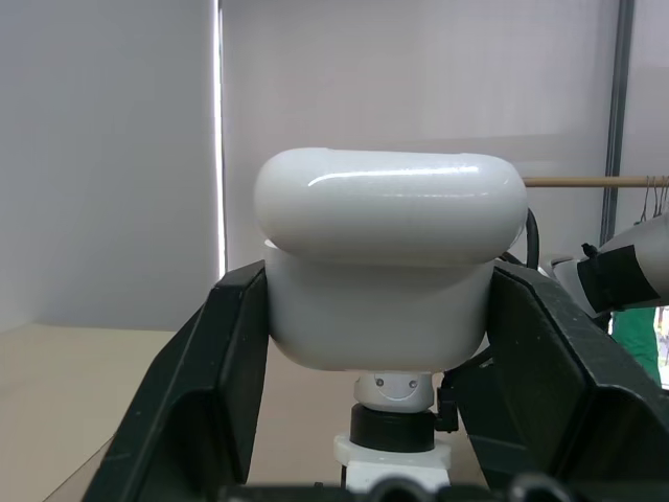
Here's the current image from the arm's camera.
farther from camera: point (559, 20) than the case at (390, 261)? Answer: Yes
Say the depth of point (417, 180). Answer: 7.3 cm
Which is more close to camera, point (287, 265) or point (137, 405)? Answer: Point (137, 405)
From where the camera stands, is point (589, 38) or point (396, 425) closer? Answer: Point (396, 425)
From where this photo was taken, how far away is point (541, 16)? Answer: 96.2 cm
